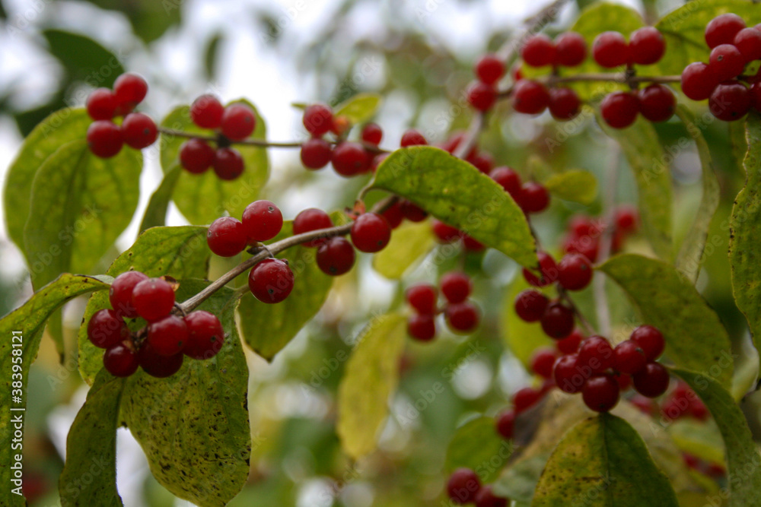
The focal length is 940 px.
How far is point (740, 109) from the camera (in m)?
0.158
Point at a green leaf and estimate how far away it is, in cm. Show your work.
Position in the image: (459, 198)
Opposite edges: (389, 156), (535, 245)
Apparent span = √((535 - 389)² + (245 - 156)²) = 171 px
Real span ≈ 2.9 cm
Distance from the camera = focal length × real span / apparent span = 940 × 2.9 / 171 = 15.9 cm
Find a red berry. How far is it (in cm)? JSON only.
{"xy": [203, 335], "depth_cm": 14.1}
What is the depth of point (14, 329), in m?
0.141
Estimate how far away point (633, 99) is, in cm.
18.4
